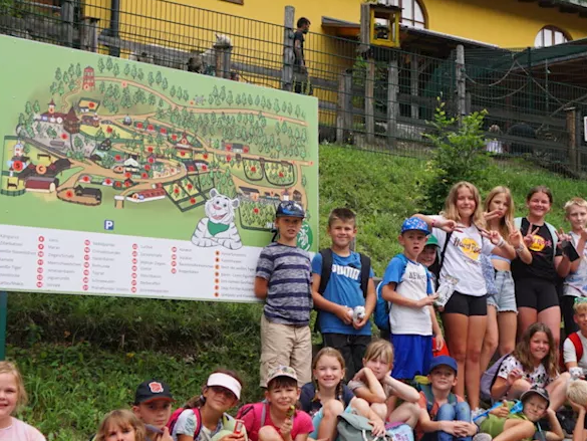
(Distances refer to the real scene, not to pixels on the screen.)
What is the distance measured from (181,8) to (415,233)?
9876 millimetres

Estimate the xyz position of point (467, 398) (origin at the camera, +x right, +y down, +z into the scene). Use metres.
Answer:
(1.38, 1.41, 7.33)

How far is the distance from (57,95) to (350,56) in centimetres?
914

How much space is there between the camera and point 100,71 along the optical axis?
7182 mm

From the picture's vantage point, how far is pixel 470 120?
10.5 meters

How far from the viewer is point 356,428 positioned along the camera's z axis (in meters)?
5.81

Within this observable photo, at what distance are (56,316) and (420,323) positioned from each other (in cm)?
287

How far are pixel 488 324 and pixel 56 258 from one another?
3388 mm

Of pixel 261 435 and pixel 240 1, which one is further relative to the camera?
pixel 240 1

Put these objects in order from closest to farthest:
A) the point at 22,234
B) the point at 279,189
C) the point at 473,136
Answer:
the point at 22,234 → the point at 279,189 → the point at 473,136

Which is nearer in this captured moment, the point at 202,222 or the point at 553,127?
the point at 202,222

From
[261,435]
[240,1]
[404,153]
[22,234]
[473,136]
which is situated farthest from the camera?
[240,1]

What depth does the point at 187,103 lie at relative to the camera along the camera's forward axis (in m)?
7.61

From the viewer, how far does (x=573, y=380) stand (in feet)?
22.6

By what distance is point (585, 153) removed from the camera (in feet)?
53.0

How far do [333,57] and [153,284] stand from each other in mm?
8774

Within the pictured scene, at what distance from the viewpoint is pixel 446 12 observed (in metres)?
27.5

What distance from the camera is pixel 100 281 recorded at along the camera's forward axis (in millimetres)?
6752

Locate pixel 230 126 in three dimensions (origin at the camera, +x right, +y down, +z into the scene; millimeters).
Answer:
(-517, -782, 7810)

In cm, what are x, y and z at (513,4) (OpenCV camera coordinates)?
(687, -674, 2873)

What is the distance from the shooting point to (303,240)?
7.65 metres

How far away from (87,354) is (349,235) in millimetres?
2229
